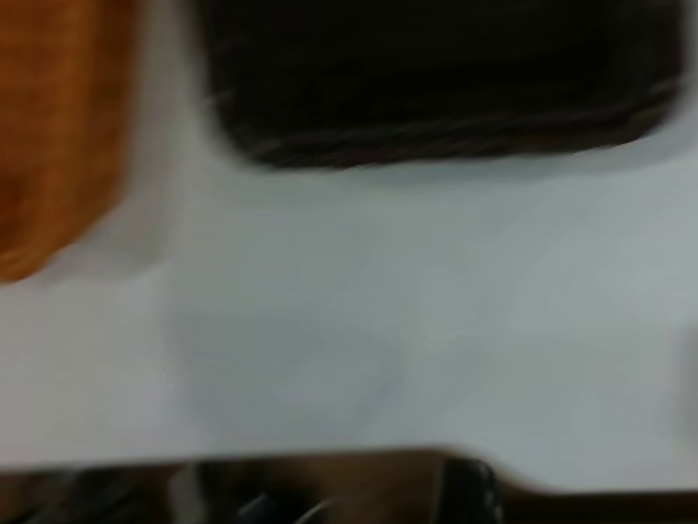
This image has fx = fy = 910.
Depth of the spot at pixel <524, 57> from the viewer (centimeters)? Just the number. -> 44.1
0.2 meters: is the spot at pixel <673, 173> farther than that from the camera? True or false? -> true
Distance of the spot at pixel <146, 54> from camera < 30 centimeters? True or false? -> false
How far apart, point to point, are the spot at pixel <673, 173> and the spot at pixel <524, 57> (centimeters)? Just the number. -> 8.9
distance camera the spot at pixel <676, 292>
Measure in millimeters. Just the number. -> 415
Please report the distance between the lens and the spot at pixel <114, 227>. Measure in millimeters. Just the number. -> 527
